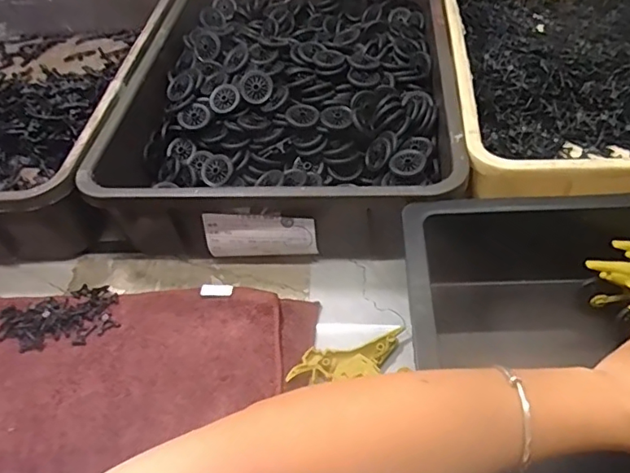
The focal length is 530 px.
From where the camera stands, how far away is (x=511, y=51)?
0.63m

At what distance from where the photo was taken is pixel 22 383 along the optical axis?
0.46 m

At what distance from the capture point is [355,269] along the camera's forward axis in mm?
520

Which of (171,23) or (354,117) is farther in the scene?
(171,23)

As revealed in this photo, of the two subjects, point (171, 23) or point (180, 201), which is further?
point (171, 23)

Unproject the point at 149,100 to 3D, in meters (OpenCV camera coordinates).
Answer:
(-0.186, -0.153, 0.607)

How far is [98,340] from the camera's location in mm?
485

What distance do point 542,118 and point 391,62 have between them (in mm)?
190

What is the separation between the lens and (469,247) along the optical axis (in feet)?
1.54

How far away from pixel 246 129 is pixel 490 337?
34.3 centimetres

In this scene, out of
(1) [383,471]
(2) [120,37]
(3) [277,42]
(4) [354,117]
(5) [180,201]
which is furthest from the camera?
(2) [120,37]

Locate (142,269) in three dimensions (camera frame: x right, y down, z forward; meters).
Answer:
(-0.175, 0.034, 0.549)

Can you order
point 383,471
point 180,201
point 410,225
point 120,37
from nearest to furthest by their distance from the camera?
point 383,471, point 410,225, point 180,201, point 120,37

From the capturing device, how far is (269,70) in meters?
0.62

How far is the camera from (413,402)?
25.4cm

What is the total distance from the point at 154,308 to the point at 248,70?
29.2 cm

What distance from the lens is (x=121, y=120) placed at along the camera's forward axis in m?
0.56

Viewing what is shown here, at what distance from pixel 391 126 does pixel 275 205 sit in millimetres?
174

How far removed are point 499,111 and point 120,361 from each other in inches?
19.11

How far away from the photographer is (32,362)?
474 mm

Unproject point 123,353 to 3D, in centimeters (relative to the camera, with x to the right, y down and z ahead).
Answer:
(-16.7, 10.2, 47.3)

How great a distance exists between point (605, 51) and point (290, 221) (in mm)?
430

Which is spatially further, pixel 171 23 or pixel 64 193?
pixel 171 23
